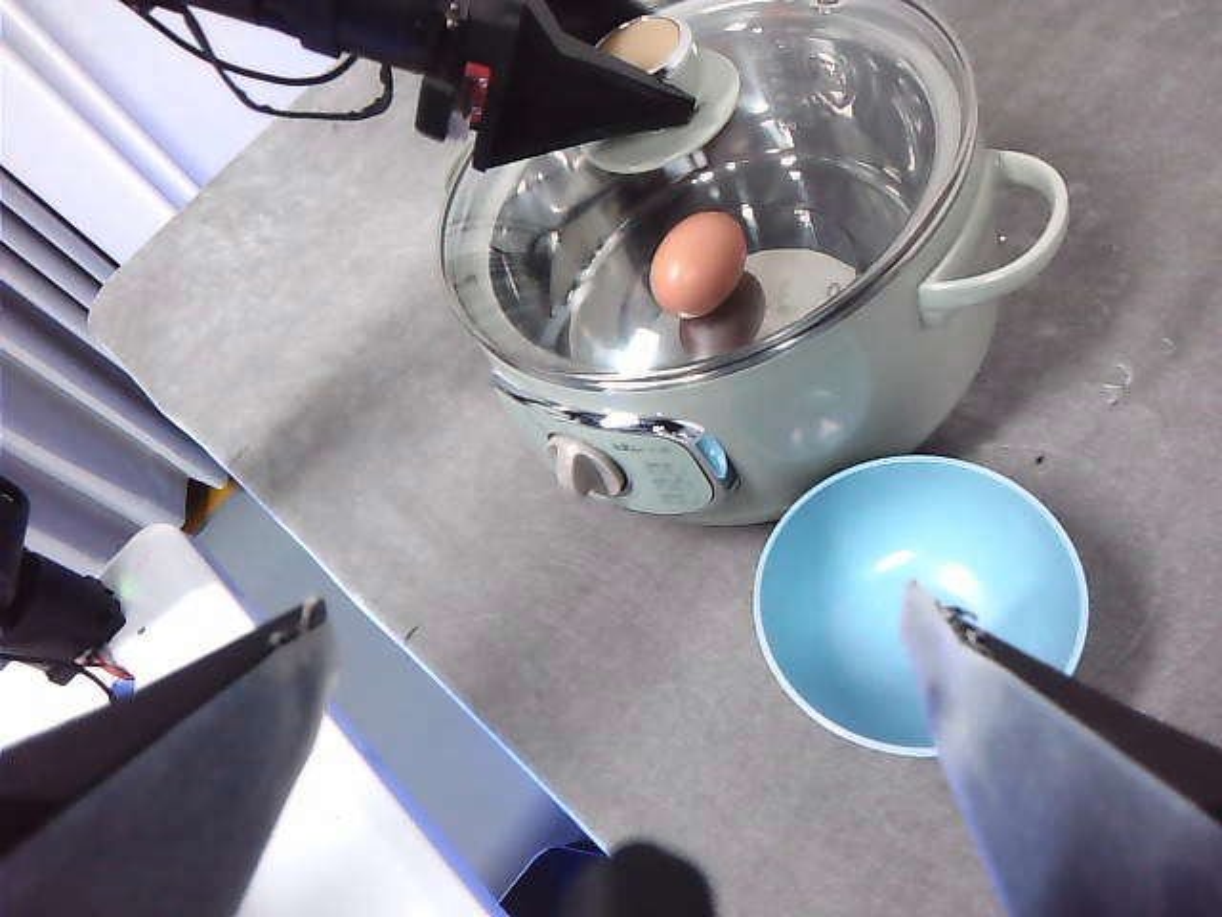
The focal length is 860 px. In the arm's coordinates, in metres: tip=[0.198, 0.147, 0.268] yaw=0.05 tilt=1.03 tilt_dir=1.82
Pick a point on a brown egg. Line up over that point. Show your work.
Brown egg: at (699, 262)
Spot straight below the gripper: (829, 902)
Error right in the picture: about -0.014 m
Error up in the picture: about 0.260 m
Picture right, in the arm's axes = (cos(yaw), sin(yaw)) = (cos(0.05), sin(0.05)) = (0.999, 0.050)
Picture up, in the arm's axes = (-sin(yaw), cos(yaw)) = (-0.050, 0.999)
Move = error right * picture right + error up * picture up = -0.014 * (0.999, 0.050) + 0.260 * (-0.050, 0.999) = (-0.027, 0.259) m
New position = tip + move = (0.198, 0.147) + (-0.027, 0.259) = (0.171, 0.406) m
Distance to move = sqrt((-0.027)^2 + 0.259^2) = 0.260 m
Lined up before the move (within 0.02 m)? 0.260 >= 0.02, so no
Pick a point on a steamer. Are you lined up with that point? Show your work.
Steamer: at (802, 383)
Spot straight below the gripper: (829, 902)
Error right in the picture: about 0.026 m, after correcting for the viewing angle (in raw pixels, the point is left of the landing spot)
Error up in the picture: about 0.154 m
Picture right, in the arm's axes = (cos(yaw), sin(yaw)) = (cos(0.05), sin(0.05)) = (0.999, 0.050)
Picture up, in the arm's axes = (-sin(yaw), cos(yaw)) = (-0.050, 0.999)
Move = error right * picture right + error up * picture up = 0.026 * (0.999, 0.050) + 0.154 * (-0.050, 0.999) = (0.018, 0.155) m
New position = tip + move = (0.198, 0.147) + (0.018, 0.155) = (0.216, 0.302) m
Distance to move = sqrt(0.018^2 + 0.155^2) = 0.156 m
Lined up (within 0.02 m)? 0.156 >= 0.02, so no
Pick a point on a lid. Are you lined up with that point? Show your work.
Lid: at (841, 134)
Spot straight below the gripper: (829, 902)
Error right in the picture: about 0.059 m
Error up in the picture: about 0.299 m
Picture right, in the arm's axes = (cos(yaw), sin(yaw)) = (cos(0.05), sin(0.05)) = (0.999, 0.050)
Picture up, in the arm's axes = (-sin(yaw), cos(yaw)) = (-0.050, 0.999)
Move = error right * picture right + error up * picture up = 0.059 * (0.999, 0.050) + 0.299 * (-0.050, 0.999) = (0.044, 0.302) m
New position = tip + move = (0.198, 0.147) + (0.044, 0.302) = (0.242, 0.449) m
Distance to move = sqrt(0.044^2 + 0.302^2) = 0.305 m
Lined up (within 0.02 m)? 0.305 >= 0.02, so no
